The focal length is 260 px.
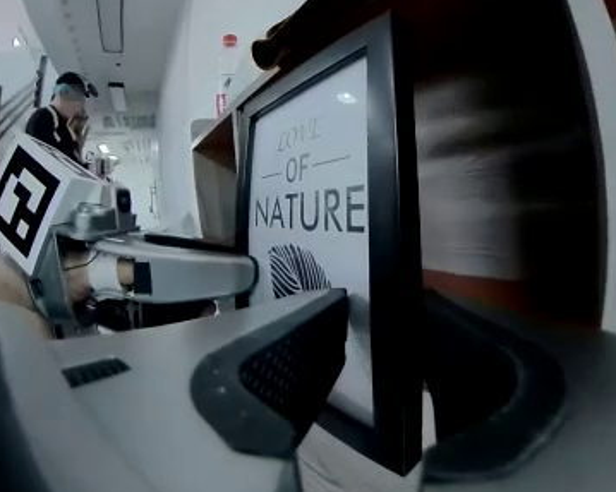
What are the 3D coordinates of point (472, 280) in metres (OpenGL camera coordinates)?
(0.154, -0.041, -0.222)

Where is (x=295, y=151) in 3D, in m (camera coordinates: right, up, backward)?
(-0.008, 0.050, -0.137)

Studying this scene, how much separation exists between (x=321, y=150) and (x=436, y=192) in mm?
159

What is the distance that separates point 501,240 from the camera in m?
0.187

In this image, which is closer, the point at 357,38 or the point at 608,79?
the point at 608,79

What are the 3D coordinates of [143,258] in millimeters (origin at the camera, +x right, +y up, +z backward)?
(-96, -11, -151)

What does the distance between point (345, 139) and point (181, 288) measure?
131mm

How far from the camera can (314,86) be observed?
0.121 meters

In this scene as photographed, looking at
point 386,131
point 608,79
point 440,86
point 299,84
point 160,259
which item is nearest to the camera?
point 608,79

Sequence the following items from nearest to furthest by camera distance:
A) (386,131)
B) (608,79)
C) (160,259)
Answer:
1. (608,79)
2. (386,131)
3. (160,259)

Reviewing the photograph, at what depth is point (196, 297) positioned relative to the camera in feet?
0.553

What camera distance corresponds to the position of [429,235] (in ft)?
0.824

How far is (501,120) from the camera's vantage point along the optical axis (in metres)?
0.152

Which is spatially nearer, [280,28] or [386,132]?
[386,132]

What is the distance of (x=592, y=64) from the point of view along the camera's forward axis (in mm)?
33

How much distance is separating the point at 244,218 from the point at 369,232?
10.2 centimetres

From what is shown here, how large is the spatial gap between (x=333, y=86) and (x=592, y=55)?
0.111 metres

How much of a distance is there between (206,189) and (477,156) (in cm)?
54.1

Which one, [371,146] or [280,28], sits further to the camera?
[280,28]

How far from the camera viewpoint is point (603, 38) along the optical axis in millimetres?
27

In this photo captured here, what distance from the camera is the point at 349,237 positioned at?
4.60 inches

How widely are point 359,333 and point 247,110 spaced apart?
6.17 inches

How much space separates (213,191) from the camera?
1.904 ft
